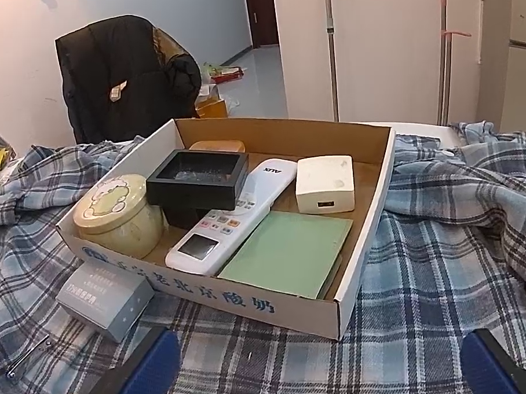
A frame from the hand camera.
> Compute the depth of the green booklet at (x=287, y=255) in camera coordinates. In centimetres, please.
Around 23.9 centimetres
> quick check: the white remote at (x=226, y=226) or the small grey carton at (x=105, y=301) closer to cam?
The small grey carton
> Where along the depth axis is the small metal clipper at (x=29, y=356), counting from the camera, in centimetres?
Around 18.8 centimetres
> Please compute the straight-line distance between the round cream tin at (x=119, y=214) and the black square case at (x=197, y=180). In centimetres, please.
Around 6.6 centimetres
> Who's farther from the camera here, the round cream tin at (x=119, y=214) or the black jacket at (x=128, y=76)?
The black jacket
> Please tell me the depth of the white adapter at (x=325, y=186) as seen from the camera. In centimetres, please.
Around 26.8 centimetres
